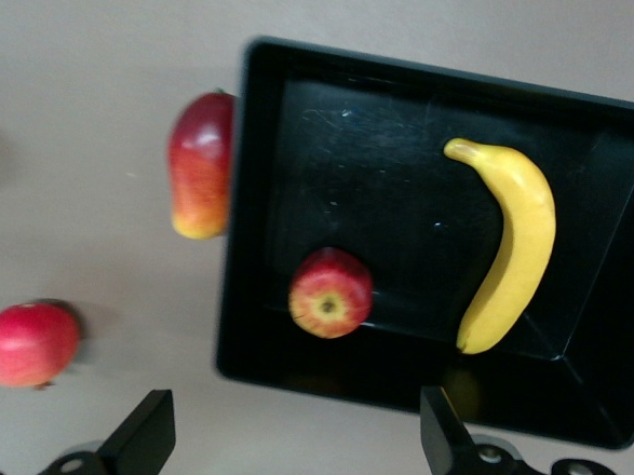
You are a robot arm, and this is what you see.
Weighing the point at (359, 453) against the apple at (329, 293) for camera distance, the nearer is the apple at (329, 293).
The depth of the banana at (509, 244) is 0.34 m.
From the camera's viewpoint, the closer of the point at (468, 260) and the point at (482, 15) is the point at (482, 15).
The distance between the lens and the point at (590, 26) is 0.31 m.
